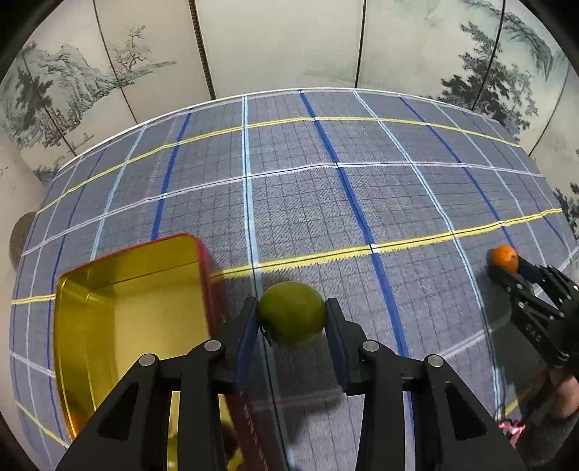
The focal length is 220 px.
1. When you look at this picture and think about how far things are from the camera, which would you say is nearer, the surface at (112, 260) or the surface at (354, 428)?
The surface at (354, 428)
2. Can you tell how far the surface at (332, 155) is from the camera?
245 millimetres
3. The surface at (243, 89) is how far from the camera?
592 millimetres
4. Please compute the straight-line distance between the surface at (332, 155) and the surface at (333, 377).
228 millimetres
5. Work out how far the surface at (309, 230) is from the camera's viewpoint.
196 millimetres
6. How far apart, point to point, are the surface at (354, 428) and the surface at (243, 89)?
828 millimetres
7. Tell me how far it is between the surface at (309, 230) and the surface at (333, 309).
105 millimetres
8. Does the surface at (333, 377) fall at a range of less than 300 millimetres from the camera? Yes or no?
Yes
